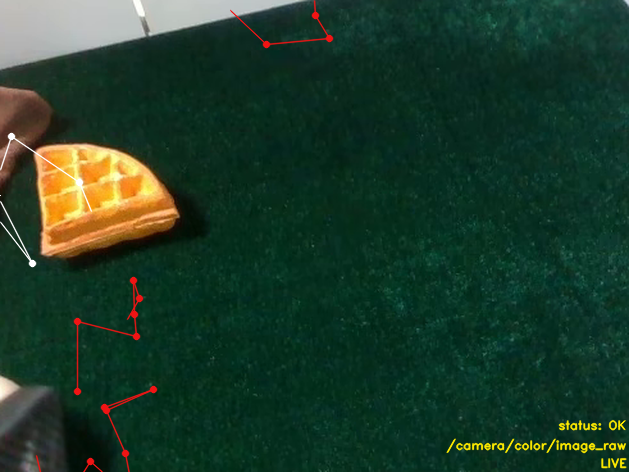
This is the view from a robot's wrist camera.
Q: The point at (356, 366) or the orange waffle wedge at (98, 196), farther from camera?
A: orange waffle wedge at (98, 196)
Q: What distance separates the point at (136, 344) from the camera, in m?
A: 0.459
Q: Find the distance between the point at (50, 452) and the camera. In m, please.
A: 0.107
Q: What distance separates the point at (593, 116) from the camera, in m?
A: 0.535
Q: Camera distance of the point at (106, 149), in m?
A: 0.519
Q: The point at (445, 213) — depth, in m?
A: 0.495
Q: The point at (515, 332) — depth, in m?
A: 0.433
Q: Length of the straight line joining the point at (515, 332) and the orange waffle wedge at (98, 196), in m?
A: 0.268
